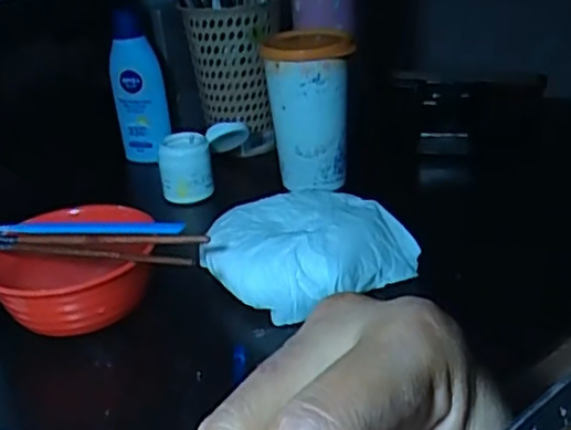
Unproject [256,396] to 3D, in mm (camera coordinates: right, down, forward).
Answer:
(-7, 45, 173)

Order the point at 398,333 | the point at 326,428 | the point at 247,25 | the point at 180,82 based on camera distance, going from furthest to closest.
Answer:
the point at 180,82
the point at 247,25
the point at 398,333
the point at 326,428

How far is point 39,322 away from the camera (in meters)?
0.42

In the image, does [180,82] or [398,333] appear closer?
[398,333]

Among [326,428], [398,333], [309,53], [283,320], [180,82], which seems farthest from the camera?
[180,82]

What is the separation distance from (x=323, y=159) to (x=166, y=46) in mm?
224

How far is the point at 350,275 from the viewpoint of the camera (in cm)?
43.3

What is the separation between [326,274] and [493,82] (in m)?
0.34

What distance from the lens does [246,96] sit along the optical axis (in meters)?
0.66

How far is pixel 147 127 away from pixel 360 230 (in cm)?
29.9

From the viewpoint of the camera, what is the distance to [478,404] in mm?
175

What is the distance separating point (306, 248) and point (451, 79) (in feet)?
1.04

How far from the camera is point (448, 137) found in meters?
0.63

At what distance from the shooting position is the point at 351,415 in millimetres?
151

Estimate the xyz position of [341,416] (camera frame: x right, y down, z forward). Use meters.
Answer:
(0.012, 0.043, 0.150)

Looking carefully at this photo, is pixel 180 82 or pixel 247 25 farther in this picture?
pixel 180 82

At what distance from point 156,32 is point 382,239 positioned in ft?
1.16

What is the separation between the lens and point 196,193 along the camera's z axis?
59.2 cm

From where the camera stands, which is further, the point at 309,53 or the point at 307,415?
the point at 309,53

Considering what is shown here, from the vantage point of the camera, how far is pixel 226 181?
641 mm

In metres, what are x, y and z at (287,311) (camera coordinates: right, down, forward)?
(0.001, 0.058, 0.426)

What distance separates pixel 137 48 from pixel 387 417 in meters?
0.54

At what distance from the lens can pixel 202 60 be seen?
645mm
